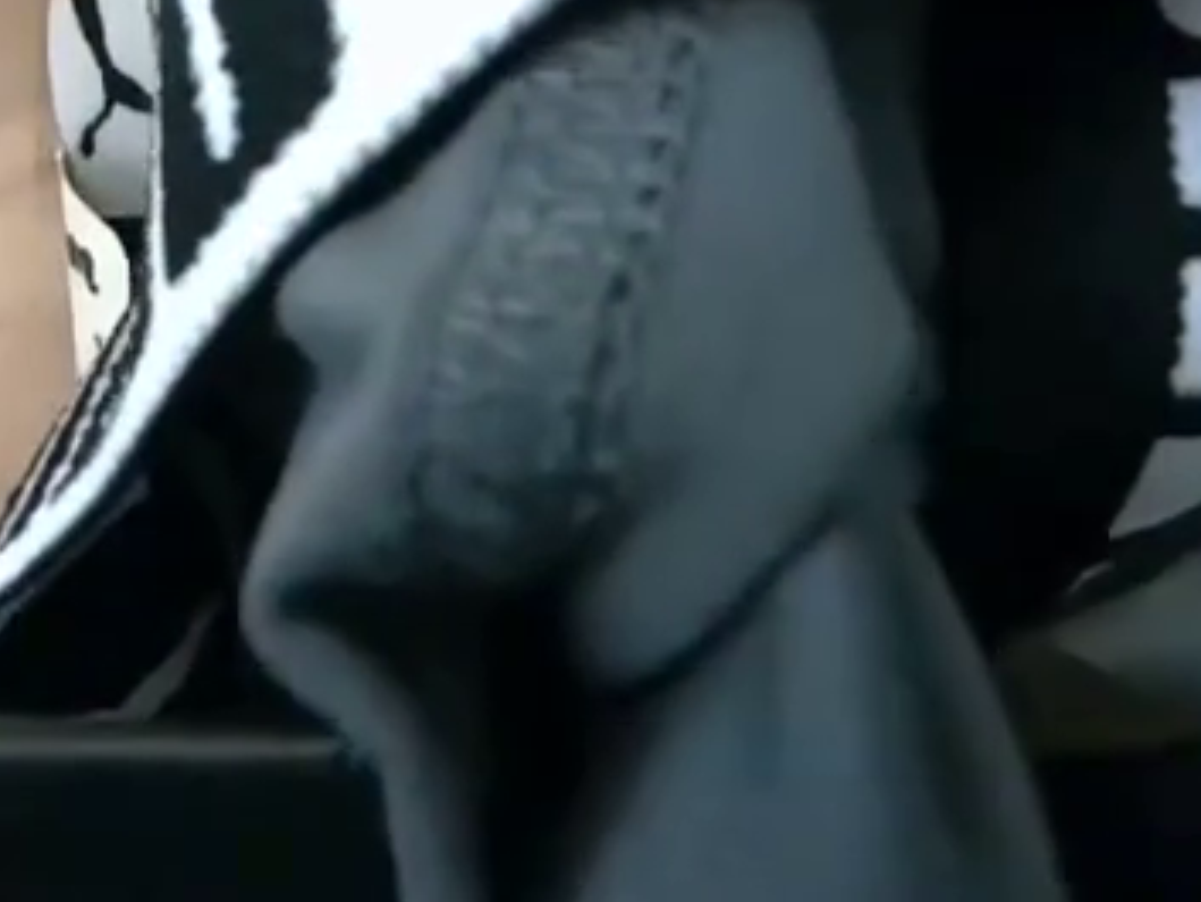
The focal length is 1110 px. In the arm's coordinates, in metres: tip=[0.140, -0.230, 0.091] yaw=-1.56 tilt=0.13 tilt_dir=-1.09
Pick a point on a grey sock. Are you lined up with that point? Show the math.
Grey sock: at (614, 471)
Going straight down, the gripper lands at: (515, 258)
Gap right in the picture ~ -0.010 m (measured parallel to the ground, though from here the point appears right of the landing spot)
Gap up in the picture ~ 0.024 m (measured parallel to the ground, though from here the point appears below the landing spot)
Picture right, in the arm's axes = (cos(yaw), sin(yaw)) = (cos(-1.56), sin(-1.56)) = (0.011, -1.000)
Picture up, in the arm's axes = (-sin(yaw), cos(yaw)) = (1.000, 0.011)
Move = gap right * picture right + gap up * picture up = -0.010 * (0.011, -1.000) + 0.024 * (1.000, 0.011) = (0.024, 0.010) m
Target = tip + move = (0.140, -0.230) + (0.024, 0.010) = (0.164, -0.220) m
Distance to move = sqrt(0.024**2 + 0.010**2) = 0.026 m
Lined up (within 0.02 m)? 0.026 >= 0.02, so no
